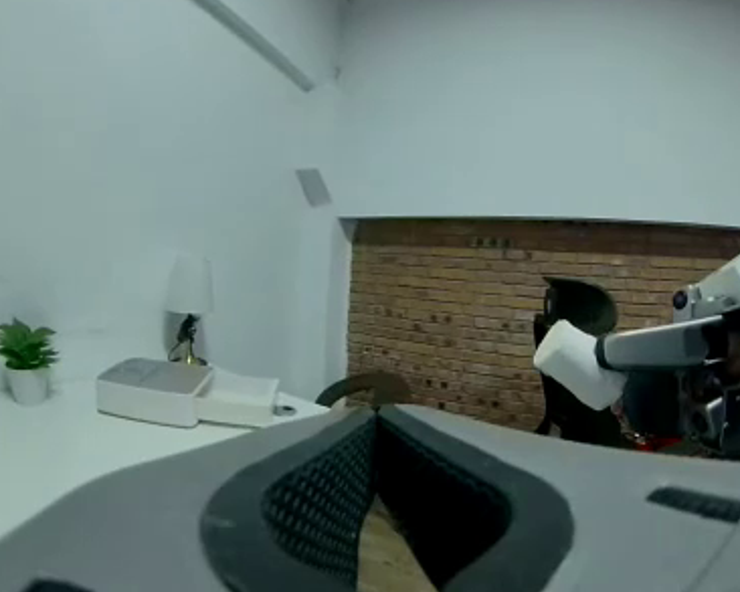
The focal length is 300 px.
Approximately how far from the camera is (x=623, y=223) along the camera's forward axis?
3.934 ft

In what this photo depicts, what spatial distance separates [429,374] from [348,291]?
0.670 metres

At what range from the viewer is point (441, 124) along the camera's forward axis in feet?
4.553

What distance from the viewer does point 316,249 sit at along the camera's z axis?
1645mm

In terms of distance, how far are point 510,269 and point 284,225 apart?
3.853 feet

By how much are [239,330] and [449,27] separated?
197.1 cm

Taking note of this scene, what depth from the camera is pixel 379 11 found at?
1.470 metres

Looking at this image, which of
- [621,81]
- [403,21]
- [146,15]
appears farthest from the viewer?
[403,21]

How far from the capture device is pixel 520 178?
1.279 m

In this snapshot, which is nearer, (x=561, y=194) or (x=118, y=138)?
(x=118, y=138)

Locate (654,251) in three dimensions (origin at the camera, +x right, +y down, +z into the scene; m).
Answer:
(1.387, -0.179, 1.168)

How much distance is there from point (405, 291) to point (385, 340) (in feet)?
1.003

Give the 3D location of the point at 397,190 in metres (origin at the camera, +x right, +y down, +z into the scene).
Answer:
(0.142, -0.541, 1.507)

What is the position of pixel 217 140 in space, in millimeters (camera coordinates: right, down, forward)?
(-615, -611, 1048)

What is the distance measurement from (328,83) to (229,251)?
1.097 metres

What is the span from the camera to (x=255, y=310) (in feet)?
4.553

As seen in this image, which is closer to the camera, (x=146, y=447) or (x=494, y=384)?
(x=146, y=447)

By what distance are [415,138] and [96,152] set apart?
54.28 inches

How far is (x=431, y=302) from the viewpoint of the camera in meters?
1.639

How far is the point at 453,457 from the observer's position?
73 mm

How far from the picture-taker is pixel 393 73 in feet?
4.803

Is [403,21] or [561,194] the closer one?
[561,194]

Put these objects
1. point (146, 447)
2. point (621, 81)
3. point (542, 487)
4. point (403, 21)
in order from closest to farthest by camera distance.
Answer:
point (542, 487), point (146, 447), point (621, 81), point (403, 21)
